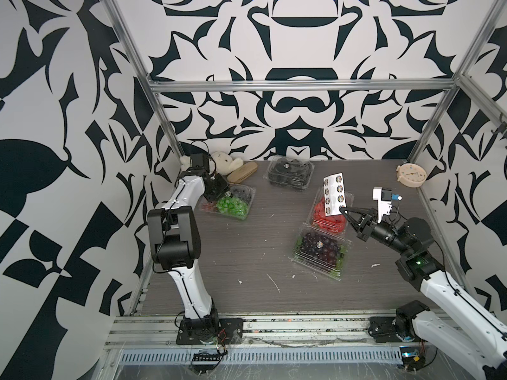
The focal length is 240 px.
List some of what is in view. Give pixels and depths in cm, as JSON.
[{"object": "empty stacked clamshell boxes", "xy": [283, 169], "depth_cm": 109.0}, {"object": "purple grape clamshell box", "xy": [326, 253], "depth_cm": 84.2}, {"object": "beige alarm clock", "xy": [409, 174], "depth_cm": 114.0}]
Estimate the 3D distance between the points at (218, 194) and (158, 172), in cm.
35.8
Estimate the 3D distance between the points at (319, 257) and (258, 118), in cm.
65.4
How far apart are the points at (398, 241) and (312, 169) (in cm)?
58.0
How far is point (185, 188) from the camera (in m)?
0.635
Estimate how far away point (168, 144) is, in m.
1.160
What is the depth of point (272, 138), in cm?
117.5
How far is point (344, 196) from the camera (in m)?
0.686
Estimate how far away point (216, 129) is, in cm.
113.0
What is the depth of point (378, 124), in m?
1.122
